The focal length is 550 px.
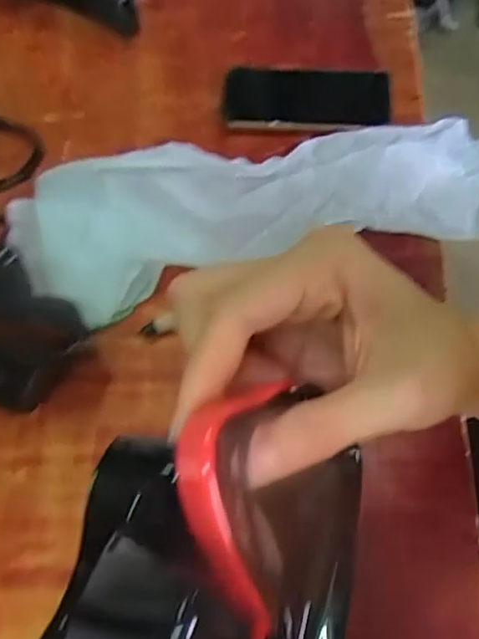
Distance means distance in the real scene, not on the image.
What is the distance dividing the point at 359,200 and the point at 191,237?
0.466 feet

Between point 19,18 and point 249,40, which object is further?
point 19,18

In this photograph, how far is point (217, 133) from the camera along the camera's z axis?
55.6 centimetres

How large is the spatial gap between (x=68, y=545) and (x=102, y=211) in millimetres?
264

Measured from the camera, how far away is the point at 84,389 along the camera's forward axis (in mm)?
436

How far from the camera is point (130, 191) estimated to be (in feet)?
1.597

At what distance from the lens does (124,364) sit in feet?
1.466

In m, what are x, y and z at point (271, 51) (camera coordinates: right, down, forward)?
(0.038, -0.251, 0.603)

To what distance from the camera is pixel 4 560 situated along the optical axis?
0.375 m

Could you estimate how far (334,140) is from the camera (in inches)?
20.47

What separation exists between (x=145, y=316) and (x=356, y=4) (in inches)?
16.45

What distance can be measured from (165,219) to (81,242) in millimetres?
72

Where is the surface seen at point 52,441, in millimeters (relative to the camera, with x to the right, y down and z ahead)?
(-134, 94, 417)

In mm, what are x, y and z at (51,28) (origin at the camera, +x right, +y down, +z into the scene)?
(-180, -279, 658)

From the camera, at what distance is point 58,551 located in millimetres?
372

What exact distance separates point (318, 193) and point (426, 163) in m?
0.107

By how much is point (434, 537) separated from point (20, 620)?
0.278 m

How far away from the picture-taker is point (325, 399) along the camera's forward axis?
0.555ft

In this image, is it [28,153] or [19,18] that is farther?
[19,18]

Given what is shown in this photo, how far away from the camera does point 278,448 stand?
0.531ft
